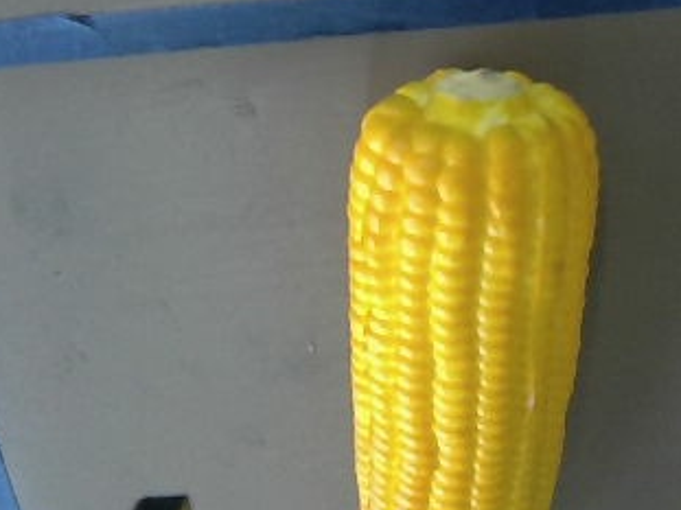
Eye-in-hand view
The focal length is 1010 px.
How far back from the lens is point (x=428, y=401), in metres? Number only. 0.218
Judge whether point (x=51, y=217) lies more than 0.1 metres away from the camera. Yes.
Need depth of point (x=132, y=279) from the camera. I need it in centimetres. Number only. 25.4
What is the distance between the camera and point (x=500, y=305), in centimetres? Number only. 20.3
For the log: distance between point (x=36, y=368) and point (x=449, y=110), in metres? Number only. 0.133
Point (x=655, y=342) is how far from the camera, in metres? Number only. 0.261
